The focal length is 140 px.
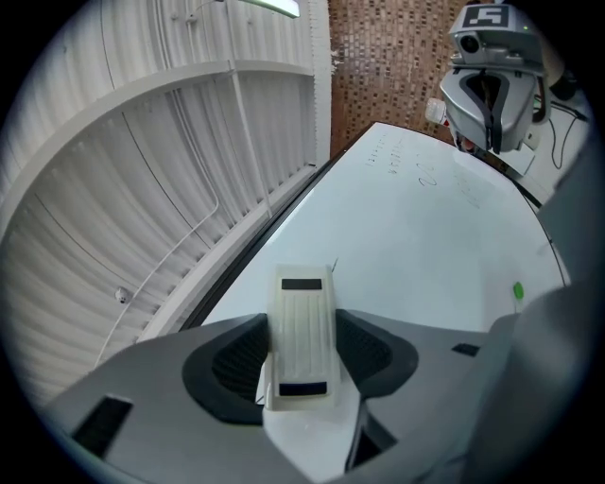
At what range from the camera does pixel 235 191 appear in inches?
57.27

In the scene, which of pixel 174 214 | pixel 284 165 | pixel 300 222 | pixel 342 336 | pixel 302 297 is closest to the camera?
pixel 342 336

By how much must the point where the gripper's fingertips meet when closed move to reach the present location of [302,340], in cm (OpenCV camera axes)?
(-0.8, 1.8, -2.3)

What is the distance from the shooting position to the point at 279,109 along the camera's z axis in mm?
1374

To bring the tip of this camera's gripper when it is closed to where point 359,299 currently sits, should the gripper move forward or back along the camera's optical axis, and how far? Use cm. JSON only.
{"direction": "forward", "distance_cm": 4.0}

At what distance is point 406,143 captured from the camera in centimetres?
38.3

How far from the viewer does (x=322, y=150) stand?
2.049m

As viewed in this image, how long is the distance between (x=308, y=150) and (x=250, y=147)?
1418 mm

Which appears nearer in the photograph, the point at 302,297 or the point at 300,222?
the point at 302,297

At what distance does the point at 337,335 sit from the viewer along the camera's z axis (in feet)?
0.288

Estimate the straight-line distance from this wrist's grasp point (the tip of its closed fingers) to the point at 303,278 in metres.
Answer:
0.023

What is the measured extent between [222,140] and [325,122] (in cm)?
143.3

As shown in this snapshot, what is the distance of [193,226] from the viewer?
3.815ft

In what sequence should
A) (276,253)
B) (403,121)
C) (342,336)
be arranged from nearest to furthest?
(342,336)
(276,253)
(403,121)

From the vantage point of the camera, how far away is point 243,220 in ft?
5.557

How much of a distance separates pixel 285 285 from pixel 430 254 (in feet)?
0.704

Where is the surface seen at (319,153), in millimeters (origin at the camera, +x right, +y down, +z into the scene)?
(288, -1385, 2115)

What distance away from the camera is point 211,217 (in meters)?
1.310

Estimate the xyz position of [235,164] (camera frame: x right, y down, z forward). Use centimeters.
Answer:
(-69.1, -76.8, 131.4)

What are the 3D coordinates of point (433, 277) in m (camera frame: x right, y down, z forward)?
(0.181, 0.054, 0.153)

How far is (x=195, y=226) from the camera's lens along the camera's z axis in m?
1.177

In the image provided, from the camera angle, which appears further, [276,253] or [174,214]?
[174,214]

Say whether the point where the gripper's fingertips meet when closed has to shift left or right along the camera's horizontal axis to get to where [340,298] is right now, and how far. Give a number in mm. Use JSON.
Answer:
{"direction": "right", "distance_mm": 36}

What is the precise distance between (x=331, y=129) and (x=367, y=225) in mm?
2203

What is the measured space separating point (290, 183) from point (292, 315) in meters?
2.225

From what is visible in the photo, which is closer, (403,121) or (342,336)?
(342,336)

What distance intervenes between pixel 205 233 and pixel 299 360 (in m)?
1.586
